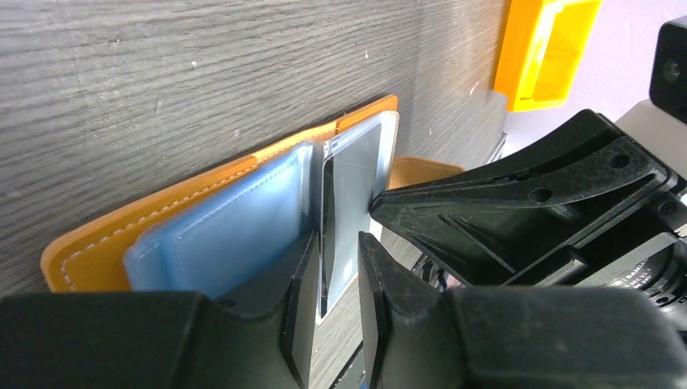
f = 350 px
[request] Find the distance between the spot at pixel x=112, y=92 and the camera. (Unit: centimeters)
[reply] Around 7.3 cm.
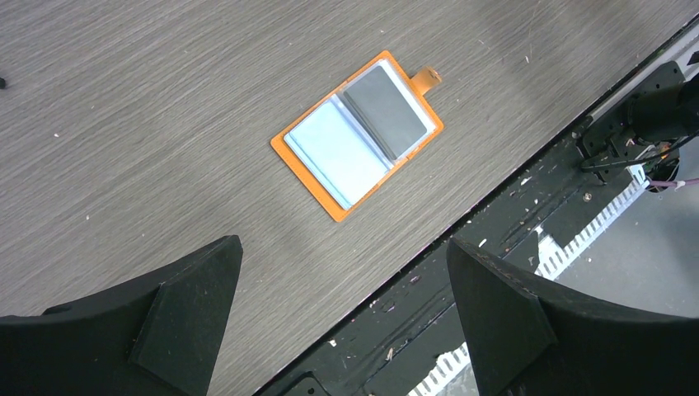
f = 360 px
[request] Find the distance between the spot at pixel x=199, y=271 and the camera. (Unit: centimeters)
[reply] Around 10.7 cm.
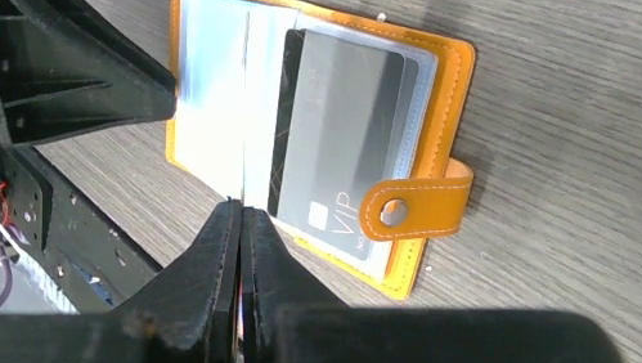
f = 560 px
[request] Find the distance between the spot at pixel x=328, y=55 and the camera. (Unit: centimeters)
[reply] Around 21.6 cm.
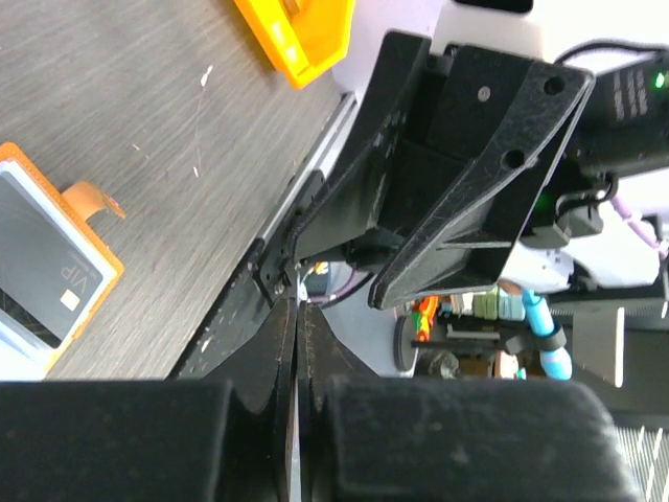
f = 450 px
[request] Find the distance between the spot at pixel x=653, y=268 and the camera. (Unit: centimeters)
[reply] Around 47.7 cm.
